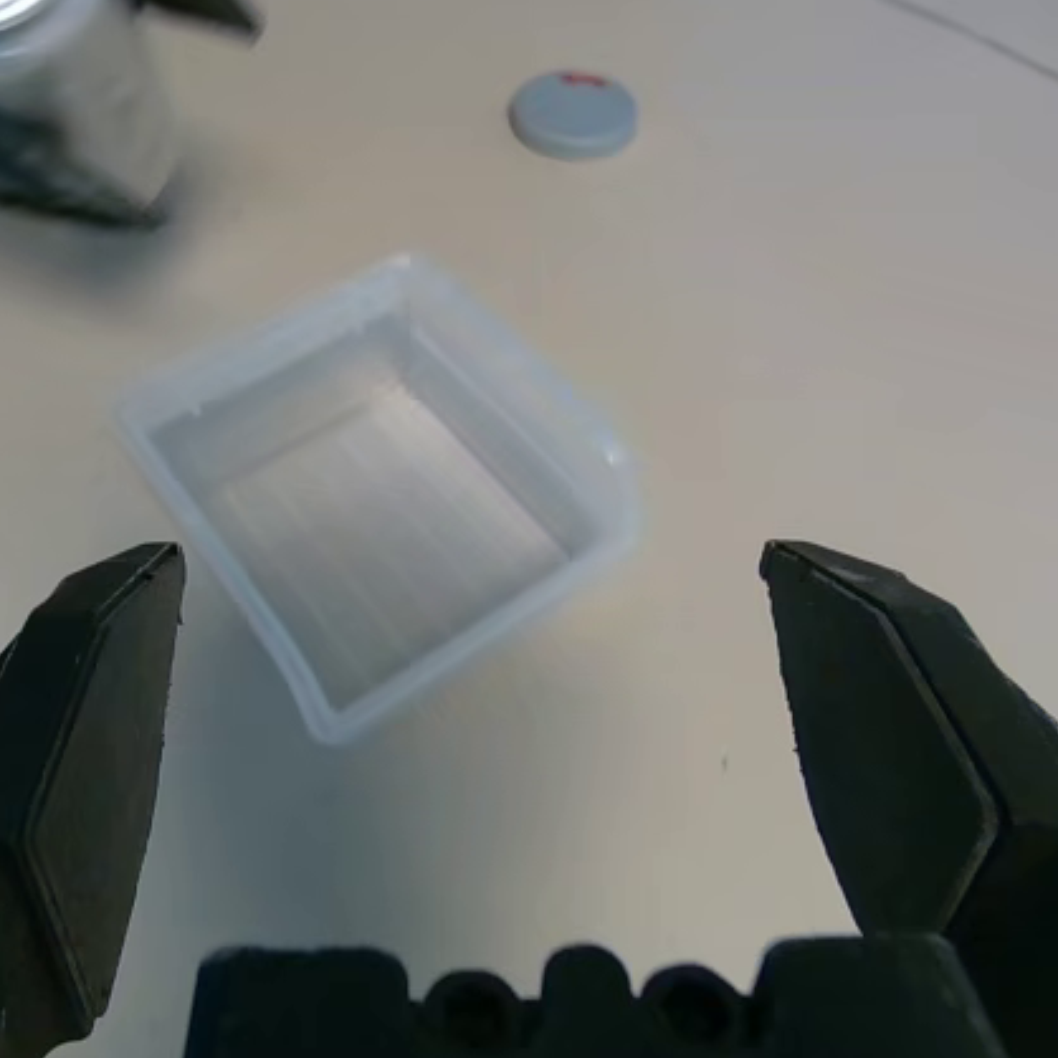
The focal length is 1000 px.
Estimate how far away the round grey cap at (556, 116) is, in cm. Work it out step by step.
Physical span: about 5.1 cm
Opposite edges: (507, 116), (636, 116)
Apparent span = 636 - 507 = 129 px
Distance from the camera = focal length * physical span / apparent span = 1000 * 5.1 / 129 = 39.5 cm
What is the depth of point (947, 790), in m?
0.083
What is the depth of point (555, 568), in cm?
27.6
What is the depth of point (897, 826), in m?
0.091
